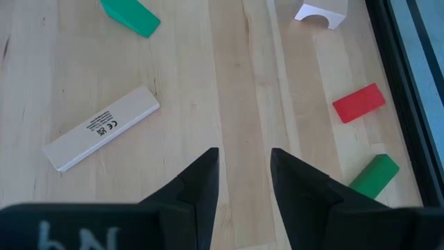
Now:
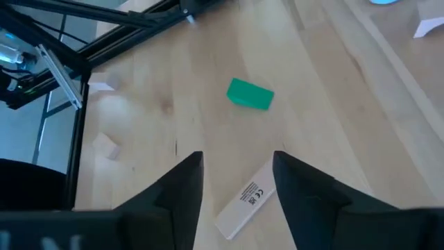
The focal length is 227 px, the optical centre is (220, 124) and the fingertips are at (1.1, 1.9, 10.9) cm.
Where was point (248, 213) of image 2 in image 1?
[93, 144]
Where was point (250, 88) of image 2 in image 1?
[133, 5]
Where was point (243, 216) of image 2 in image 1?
[86, 146]
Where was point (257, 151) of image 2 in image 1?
[123, 80]
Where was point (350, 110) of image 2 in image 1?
[227, 65]
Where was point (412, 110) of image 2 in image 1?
[273, 78]
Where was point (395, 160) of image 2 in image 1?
[247, 118]
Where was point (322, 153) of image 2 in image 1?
[191, 98]
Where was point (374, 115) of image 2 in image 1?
[245, 75]
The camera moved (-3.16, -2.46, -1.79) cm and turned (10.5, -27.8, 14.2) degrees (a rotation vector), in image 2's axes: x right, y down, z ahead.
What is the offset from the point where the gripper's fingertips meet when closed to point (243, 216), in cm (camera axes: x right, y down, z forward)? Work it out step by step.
Same point in image 1: (86, 146)
Lens distortion: small, but the shift is too small to rely on once the turn is undone
Depth ≈ 27.6 cm
Right of the camera = (x − centre x) × depth ÷ focal length = (243 − 220) × 27.6 ÷ 227 = 2.8 cm
Down from the camera = (y − centre y) × depth ÷ focal length = (216 − 124) × 27.6 ÷ 227 = 11.2 cm
Offset = (right, down, depth) − fingertips = (2.8, 11.2, 27.6) − (1.1, 1.9, 10.9) = (1.7, 9.3, 16.7) cm
Between the fingers? no
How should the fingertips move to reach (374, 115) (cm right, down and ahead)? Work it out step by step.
Same point in image 1: (245, 75)
Lens distortion: small
With the camera's turn undone = (245, 75) rotated by (-10.5, 27.8, -14.2) degrees = (359, 92)
Shift in y = 92 − 115 = -23 px
Pixels from centre = 92 − 124 = -32 px
Depth = (focal length × move down − pixels from centre × move ahead) ÷ shift = (227 × (-2.46) − (-32) × (-1.79)) ÷ (-23) = (-558.42 − 57.28) ÷ (-23) = -615.7 ÷ (-23) = 26.8 cm
Right of the camera ≈ 18.5 cm
Down from the camera ≈ -1.1 cm
Offset = (right, down, depth) − fingertips = (18.5, -1.1, 26.8) − (1.1, 1.9, 10.9) = (17.4, -3.0, 15.9) cm
Between the fingers? no
